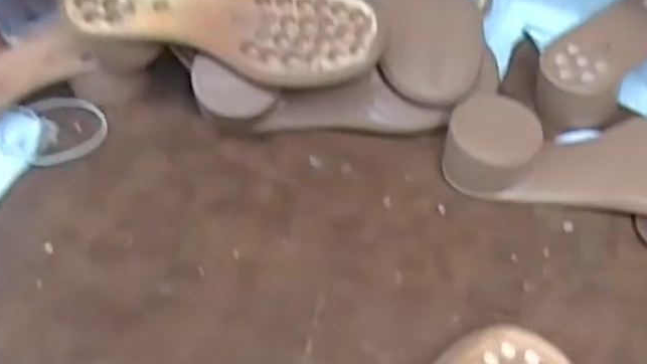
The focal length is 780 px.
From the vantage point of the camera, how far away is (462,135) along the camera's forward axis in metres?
0.557

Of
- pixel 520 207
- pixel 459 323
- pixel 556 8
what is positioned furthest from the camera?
pixel 556 8

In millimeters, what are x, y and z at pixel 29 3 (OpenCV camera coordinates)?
(-245, -151, 686)

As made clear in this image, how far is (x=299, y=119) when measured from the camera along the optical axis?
638mm

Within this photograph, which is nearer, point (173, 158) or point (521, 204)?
point (521, 204)

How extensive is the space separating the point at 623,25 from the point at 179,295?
1.312 ft

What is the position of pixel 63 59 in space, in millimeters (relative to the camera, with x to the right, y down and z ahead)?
(-216, -103, 685)

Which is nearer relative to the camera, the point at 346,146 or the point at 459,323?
the point at 459,323

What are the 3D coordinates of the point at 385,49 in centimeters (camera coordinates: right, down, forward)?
(4.9, -10.3, 60.2)

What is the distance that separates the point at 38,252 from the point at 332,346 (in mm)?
231

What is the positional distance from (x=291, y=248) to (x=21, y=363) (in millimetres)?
189

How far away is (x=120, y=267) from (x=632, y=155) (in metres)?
0.388

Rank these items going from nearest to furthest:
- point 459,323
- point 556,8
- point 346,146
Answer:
point 459,323 < point 346,146 < point 556,8

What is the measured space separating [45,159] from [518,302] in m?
0.387

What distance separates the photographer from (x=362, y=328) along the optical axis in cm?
52.1

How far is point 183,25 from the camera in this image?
0.603 meters

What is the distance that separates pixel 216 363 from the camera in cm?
51.9

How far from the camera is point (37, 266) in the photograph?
585 mm

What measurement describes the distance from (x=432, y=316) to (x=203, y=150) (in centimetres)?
23.5

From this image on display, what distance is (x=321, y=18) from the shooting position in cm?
60.1

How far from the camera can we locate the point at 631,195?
55.3cm

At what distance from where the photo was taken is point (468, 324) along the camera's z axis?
0.509m

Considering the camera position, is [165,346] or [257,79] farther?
[257,79]
